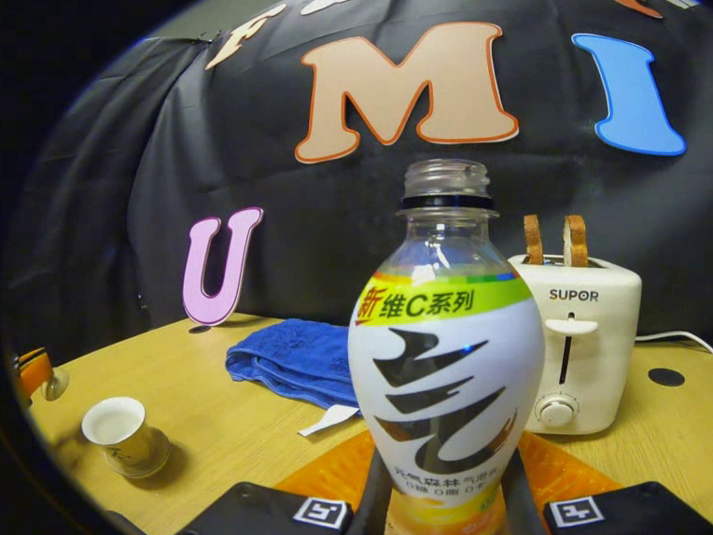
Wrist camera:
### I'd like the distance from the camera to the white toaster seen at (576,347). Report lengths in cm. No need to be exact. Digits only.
16

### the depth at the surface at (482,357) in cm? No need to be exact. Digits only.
6

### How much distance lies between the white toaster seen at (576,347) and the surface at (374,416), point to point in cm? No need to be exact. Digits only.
17

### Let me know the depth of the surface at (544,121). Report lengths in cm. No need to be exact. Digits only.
38

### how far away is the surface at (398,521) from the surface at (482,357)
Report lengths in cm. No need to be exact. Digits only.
11

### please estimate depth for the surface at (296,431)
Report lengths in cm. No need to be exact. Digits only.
25

